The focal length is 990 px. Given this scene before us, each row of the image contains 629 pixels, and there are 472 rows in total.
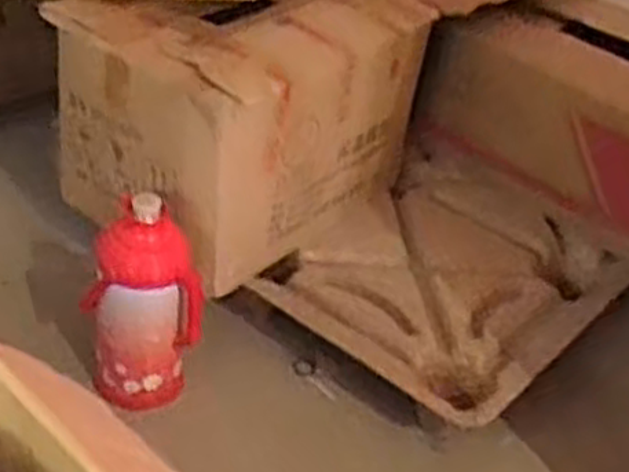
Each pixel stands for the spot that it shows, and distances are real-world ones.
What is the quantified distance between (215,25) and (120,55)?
20.2 centimetres

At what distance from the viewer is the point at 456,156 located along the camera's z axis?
6.885 feet

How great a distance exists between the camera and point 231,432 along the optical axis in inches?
65.07

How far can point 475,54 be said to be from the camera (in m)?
2.060

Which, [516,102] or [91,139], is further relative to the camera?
[516,102]

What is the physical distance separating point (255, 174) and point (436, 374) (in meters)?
0.477

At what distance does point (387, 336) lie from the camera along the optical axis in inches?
69.90

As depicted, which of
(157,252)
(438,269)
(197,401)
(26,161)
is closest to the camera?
(157,252)

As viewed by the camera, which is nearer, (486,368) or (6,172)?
(486,368)

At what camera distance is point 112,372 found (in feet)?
5.246

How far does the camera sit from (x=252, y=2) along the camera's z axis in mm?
1698

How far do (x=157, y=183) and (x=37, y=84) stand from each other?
1.997 ft

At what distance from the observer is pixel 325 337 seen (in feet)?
5.779

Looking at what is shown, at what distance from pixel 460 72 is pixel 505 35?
0.380 ft

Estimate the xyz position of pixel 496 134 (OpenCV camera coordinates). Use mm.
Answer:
(376, -212, 2086)

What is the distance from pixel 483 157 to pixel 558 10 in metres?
0.358

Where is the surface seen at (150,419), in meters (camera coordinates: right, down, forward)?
(-0.272, 0.304, 1.625)

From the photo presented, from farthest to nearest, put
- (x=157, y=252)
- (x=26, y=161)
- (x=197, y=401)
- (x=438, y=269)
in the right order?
(x=26, y=161), (x=438, y=269), (x=197, y=401), (x=157, y=252)

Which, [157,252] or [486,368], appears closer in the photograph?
[157,252]

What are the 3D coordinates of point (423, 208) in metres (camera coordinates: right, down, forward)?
(0.224, -0.057, 2.065)

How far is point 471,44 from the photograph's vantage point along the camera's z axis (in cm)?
205.1

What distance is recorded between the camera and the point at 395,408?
1.702m

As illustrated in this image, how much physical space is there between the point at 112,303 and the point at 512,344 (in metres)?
0.717
